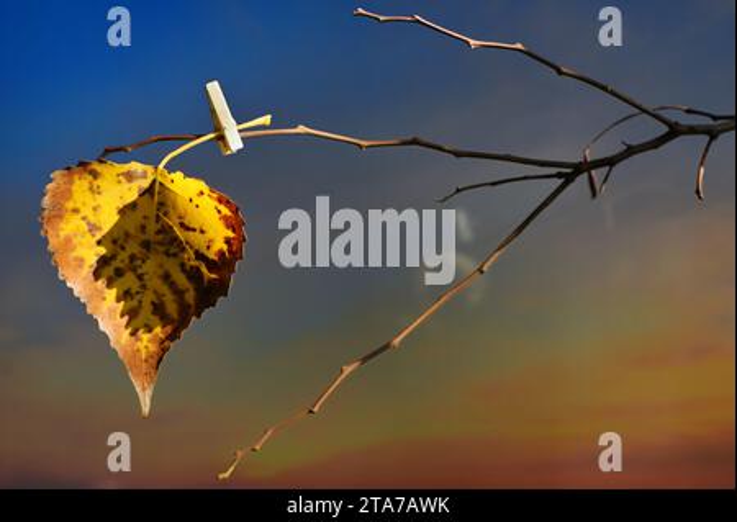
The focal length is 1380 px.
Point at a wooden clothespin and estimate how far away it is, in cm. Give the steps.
Position in the image: (223, 120)
Edges: (210, 82), (233, 153)
Apparent size = sqrt((233 - 210)^2 + (153 - 82)^2) = 75 px
Real size ≈ 2.5 cm
Depth = focal length * real size / apparent size = 1380 * 2.5 / 75 = 46.0 cm
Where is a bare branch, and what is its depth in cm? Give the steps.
Position in the image: (405, 331)
Edges: (218, 478), (572, 180)
Apparent size = sqrt((572 - 218)^2 + (478 - 180)^2) = 463 px
Real size ≈ 14.8 cm
Depth = focal length * real size / apparent size = 1380 * 14.8 / 463 = 44.1 cm
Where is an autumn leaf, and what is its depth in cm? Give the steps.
Position in the image: (140, 256)
Edges: (100, 161), (149, 409)
Apparent size = sqrt((149 - 100)^2 + (409 - 161)^2) = 253 px
Real size ≈ 8.5 cm
Depth = focal length * real size / apparent size = 1380 * 8.5 / 253 = 46.4 cm
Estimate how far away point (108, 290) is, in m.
0.46
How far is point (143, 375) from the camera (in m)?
0.45
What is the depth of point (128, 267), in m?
0.46
